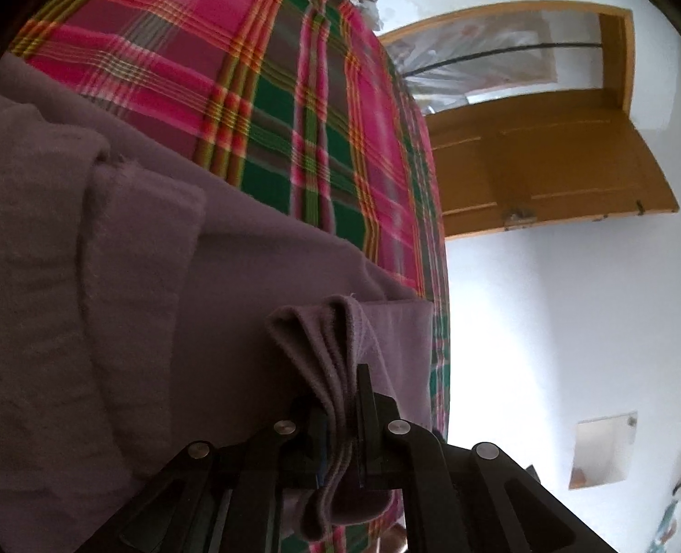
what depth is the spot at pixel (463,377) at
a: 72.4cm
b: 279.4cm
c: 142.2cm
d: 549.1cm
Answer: c
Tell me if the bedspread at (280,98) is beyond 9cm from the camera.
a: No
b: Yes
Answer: b
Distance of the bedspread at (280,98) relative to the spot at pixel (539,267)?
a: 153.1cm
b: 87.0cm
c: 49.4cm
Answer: a
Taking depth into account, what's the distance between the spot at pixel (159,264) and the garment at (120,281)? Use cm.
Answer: 1.5cm
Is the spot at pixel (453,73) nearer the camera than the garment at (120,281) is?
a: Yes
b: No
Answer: b
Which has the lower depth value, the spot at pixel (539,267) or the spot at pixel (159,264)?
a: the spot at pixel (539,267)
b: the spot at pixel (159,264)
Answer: b
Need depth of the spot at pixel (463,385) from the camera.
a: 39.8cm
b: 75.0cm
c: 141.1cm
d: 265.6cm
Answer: c
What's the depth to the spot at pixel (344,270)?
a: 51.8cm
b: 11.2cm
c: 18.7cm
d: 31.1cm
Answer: c
